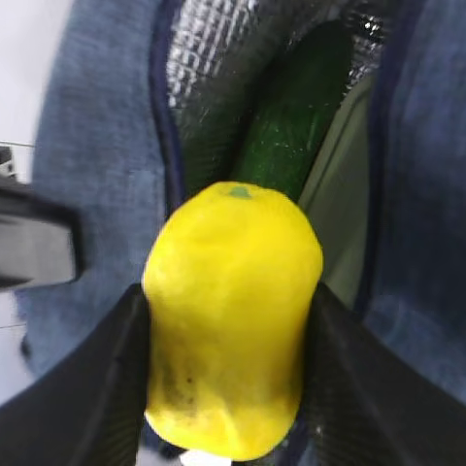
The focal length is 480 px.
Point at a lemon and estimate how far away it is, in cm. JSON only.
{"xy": [233, 269], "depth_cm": 9.4}
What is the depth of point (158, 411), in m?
0.10
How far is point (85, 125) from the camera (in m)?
0.15
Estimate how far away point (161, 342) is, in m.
0.10
